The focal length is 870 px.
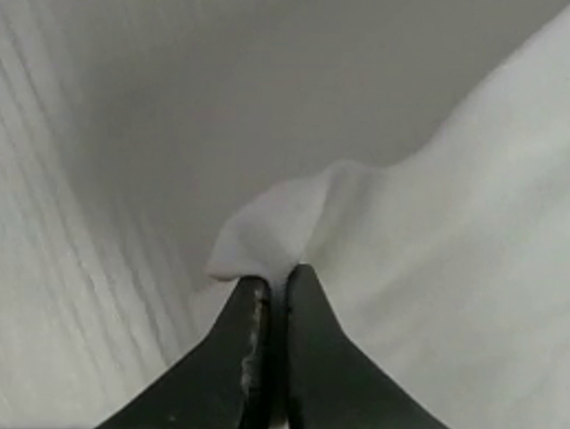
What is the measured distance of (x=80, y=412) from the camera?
0.221 m

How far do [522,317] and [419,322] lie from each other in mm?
29

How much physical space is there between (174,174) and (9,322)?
0.178 ft

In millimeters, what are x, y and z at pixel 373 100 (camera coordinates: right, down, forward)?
(21, -27, 204)

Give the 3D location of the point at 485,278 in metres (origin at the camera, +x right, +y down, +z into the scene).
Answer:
(0.052, 0.017, 0.226)

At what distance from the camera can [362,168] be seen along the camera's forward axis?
207 mm

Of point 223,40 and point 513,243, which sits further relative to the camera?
point 513,243

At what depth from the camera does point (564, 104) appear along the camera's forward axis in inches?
8.31

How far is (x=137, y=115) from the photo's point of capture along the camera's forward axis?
196 millimetres

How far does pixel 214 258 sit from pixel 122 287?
24mm

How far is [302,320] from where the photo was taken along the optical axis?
0.383 feet

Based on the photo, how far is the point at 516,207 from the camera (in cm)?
21.9

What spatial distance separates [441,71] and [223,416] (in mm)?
137

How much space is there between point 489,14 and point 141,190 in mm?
91

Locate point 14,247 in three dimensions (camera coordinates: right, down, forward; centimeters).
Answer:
(-6.3, 0.8, 20.3)

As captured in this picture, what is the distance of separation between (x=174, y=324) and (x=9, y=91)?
0.069 m

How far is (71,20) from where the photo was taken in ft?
0.611

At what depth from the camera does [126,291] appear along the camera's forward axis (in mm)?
211

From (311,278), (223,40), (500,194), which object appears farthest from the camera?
(500,194)

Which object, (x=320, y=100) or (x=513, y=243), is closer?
(x=320, y=100)

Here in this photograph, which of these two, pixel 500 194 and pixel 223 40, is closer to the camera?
pixel 223 40

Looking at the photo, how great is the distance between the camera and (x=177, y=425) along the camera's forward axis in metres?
0.083

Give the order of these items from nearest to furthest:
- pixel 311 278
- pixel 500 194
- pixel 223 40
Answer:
pixel 311 278 → pixel 223 40 → pixel 500 194
